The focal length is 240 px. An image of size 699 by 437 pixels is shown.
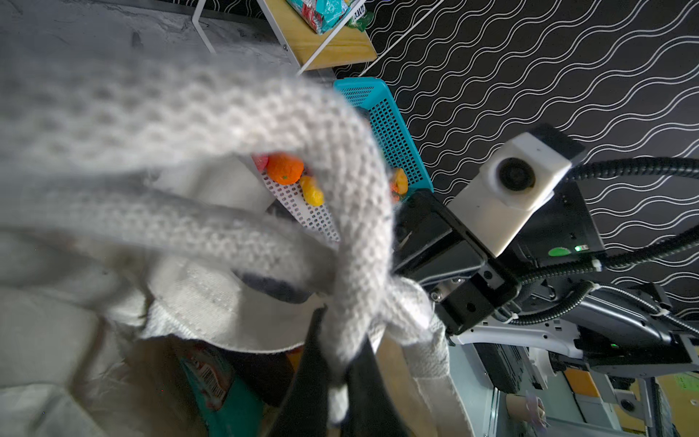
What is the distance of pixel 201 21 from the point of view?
0.461 meters

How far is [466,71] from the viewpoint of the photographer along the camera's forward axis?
0.588 m

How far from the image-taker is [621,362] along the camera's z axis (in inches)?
12.99

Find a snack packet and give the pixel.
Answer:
(211,378)

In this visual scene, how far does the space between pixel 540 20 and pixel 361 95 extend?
1.299 feet

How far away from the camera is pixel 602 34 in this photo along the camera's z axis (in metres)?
0.458

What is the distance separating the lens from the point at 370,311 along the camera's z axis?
0.067m

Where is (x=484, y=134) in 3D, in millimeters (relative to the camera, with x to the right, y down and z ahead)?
(350, -167, 609)

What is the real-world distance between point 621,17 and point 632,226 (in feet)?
1.253

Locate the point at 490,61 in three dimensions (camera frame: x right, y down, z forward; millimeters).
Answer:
(337, -307, 557)

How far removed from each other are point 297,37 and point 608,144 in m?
0.638

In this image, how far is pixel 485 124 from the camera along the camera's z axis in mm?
602

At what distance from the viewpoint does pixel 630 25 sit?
438 mm

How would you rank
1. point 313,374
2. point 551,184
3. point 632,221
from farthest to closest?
1. point 632,221
2. point 551,184
3. point 313,374

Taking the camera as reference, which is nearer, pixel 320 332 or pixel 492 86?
pixel 320 332

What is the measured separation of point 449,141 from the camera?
659 millimetres

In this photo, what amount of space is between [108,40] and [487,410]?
119.0 centimetres
